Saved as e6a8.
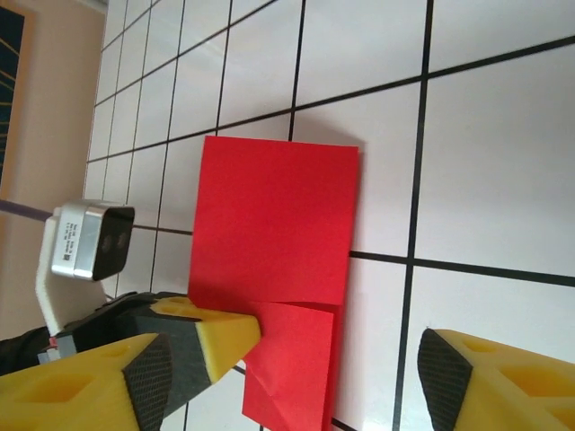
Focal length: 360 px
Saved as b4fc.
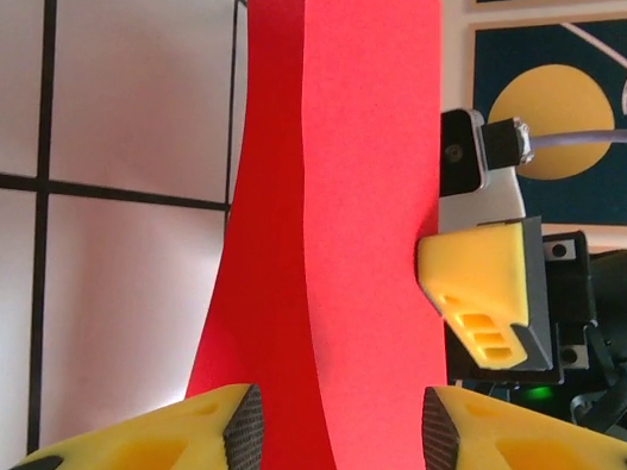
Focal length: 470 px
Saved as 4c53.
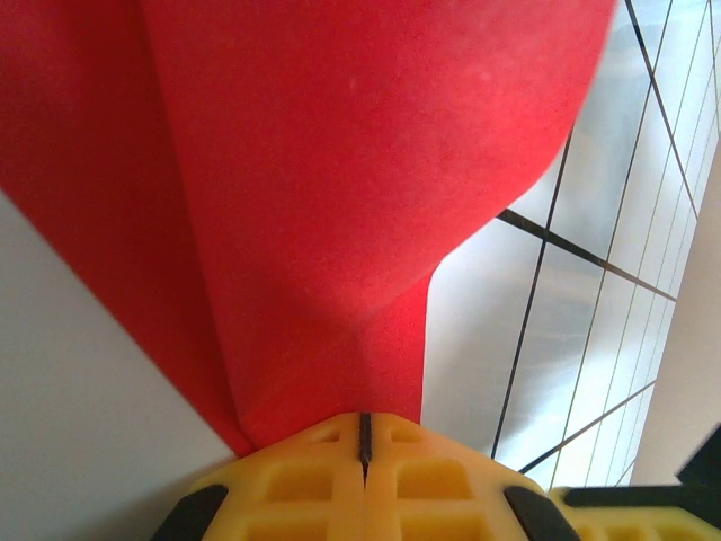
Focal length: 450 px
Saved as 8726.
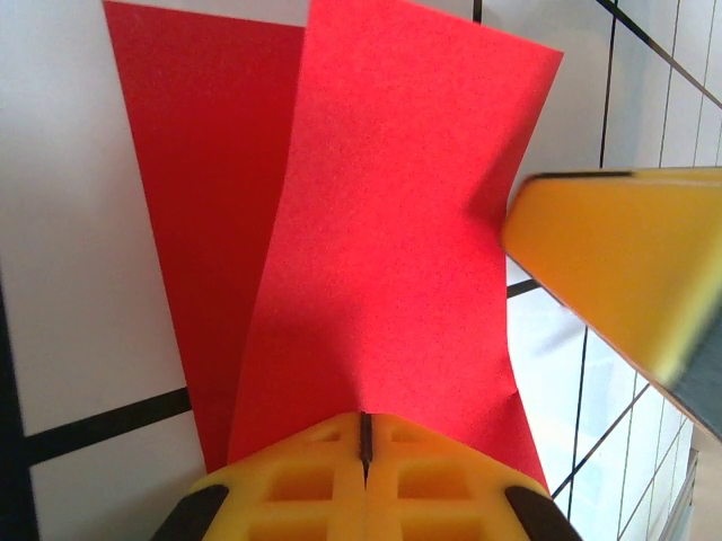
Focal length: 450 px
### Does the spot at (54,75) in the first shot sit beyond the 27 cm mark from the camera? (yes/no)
Yes

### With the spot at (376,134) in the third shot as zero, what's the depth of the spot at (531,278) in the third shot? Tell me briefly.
The gap is 8.0 cm.

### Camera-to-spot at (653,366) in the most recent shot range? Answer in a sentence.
The camera is 7.1 cm from the spot at (653,366) in the most recent shot.

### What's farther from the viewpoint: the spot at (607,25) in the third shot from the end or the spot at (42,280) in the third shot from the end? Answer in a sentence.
The spot at (607,25) in the third shot from the end is the farther one.

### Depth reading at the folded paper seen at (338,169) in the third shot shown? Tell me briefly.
7.4 cm or so.

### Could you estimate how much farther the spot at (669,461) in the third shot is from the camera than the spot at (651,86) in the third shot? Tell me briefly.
35.6 cm.

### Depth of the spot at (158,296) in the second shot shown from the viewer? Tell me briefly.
It's roughly 17.7 cm from the lens.

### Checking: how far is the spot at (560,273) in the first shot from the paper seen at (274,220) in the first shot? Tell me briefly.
I get 13.9 cm.

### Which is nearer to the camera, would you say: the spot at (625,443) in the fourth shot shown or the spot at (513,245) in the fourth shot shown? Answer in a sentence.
The spot at (513,245) in the fourth shot shown is closest.

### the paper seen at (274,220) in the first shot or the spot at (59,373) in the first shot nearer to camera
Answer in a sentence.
That would be the spot at (59,373) in the first shot.

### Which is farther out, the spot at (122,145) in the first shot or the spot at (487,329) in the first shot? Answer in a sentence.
I'd go with the spot at (122,145) in the first shot.

